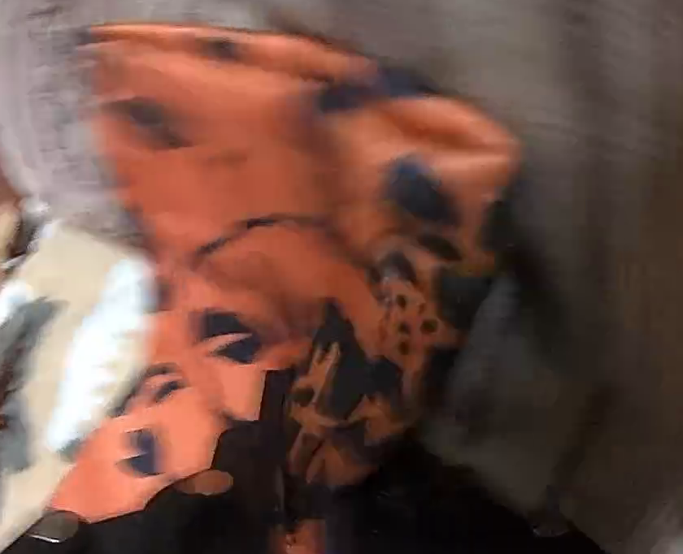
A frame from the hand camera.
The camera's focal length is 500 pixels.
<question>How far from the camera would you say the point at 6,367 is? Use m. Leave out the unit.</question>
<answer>0.258</answer>
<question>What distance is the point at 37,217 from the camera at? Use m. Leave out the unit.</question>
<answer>0.331</answer>
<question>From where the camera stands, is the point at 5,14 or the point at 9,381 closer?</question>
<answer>point at 5,14</answer>
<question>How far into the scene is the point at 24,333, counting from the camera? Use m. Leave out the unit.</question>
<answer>0.257</answer>
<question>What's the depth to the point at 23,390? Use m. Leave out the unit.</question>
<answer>0.234</answer>
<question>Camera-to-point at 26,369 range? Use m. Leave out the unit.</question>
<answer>0.240</answer>
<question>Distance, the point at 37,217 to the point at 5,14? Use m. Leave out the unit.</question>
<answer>0.170</answer>
